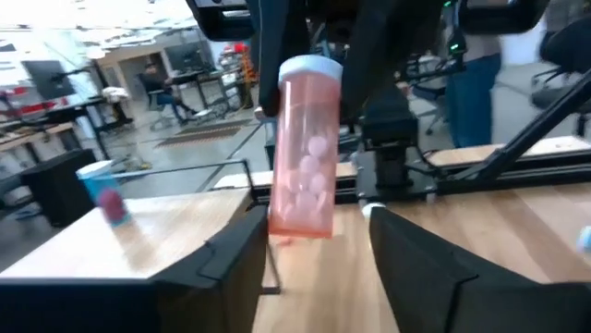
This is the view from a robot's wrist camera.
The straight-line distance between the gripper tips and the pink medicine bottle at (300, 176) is 19 mm.
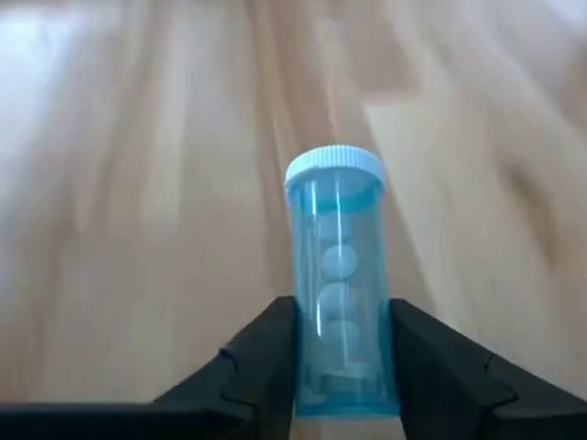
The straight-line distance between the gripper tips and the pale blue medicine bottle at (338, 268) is 17 mm.
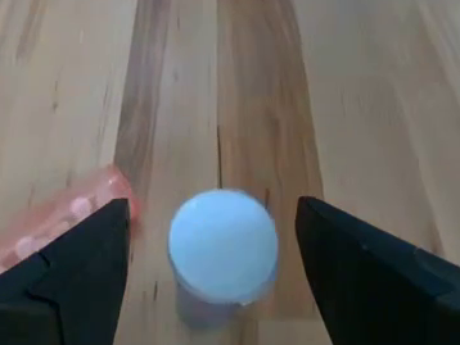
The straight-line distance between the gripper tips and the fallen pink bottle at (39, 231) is 80 mm.
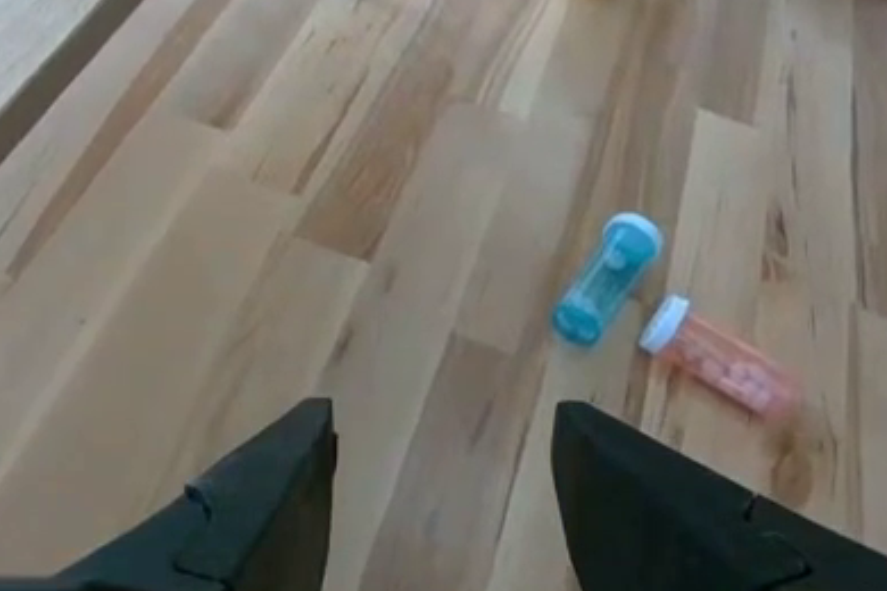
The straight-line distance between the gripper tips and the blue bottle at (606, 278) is 237 mm.
